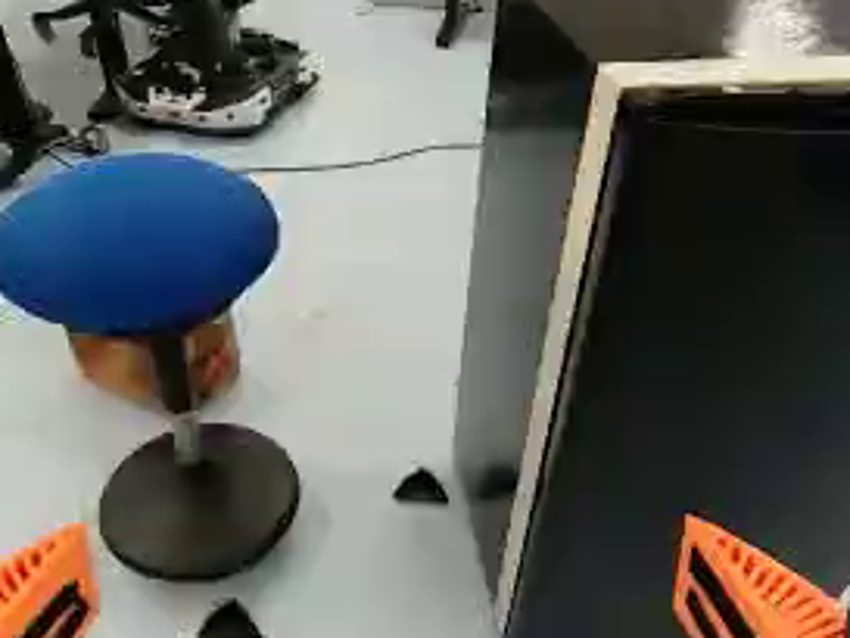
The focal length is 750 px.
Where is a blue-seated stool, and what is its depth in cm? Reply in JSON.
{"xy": [132, 247], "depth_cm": 83.8}
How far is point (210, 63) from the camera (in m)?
2.383
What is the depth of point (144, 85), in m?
2.381
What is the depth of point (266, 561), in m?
1.163
